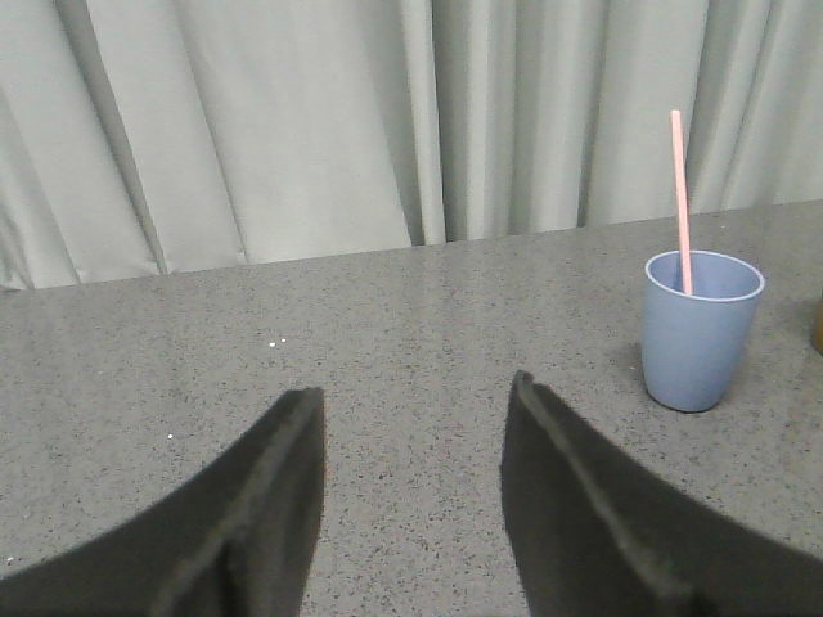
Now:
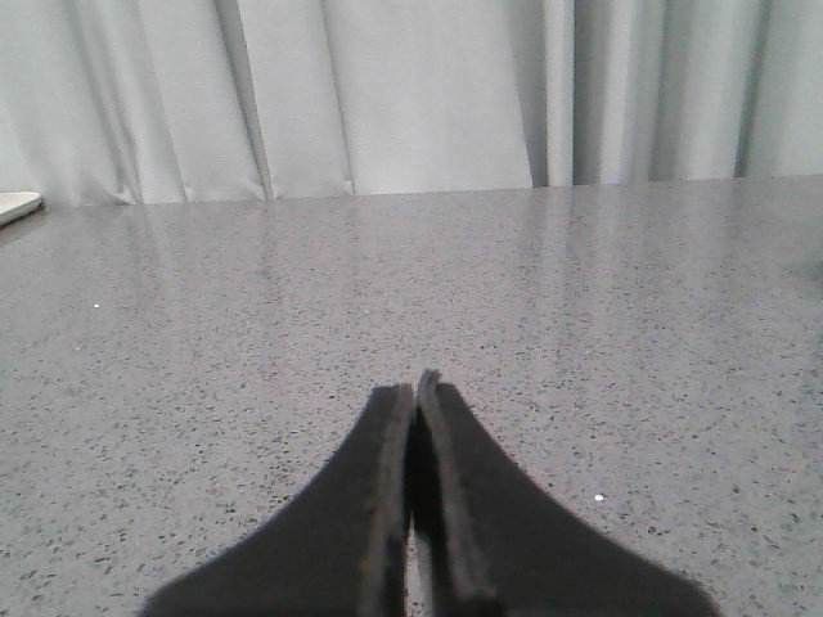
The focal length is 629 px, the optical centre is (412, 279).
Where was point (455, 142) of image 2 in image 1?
[339, 210]
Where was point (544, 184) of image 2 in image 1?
[421, 243]
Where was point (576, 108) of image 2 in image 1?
[444, 169]
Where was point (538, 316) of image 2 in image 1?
[422, 428]
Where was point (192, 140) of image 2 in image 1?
[79, 226]
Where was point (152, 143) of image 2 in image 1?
[36, 230]
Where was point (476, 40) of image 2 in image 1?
[350, 124]
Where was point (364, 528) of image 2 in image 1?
on the gripper
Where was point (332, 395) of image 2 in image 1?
hidden
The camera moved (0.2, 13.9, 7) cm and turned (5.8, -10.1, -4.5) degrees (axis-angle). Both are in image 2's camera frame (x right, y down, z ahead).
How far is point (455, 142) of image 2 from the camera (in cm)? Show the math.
In image 1: (339, 210)
Lens distortion: small
Corrected for the turn = (339, 210) rotated by (-5.8, 10.1, 4.5) degrees = (453, 273)
Parallax in y = 273 - 142 = 131 px
Pixels from centre = 273 - 279 = -6 px
Depth = (focal length * move down - pixels from centre * move ahead) / parallax = (629 * 13.9 - (-6) * 7) / 131 = (8743.1 - (-42)) / 131 = 8785.1 / 131 = 67.1 cm
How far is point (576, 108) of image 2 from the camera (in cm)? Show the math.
In image 1: (444, 169)
Lens distortion: small
Corrected for the turn = (444, 169) rotated by (-5.8, 10.1, 4.5) degrees = (562, 239)
Parallax in y = 239 - 108 = 131 px
Pixels from centre = 239 - 279 = -40 px
Depth = (focal length * move down - pixels from centre * move ahead) / parallax = (629 * 13.9 - (-40) * 7) / 131 = (8743.1 - (-280)) / 131 = 9023.1 / 131 = 68.9 cm
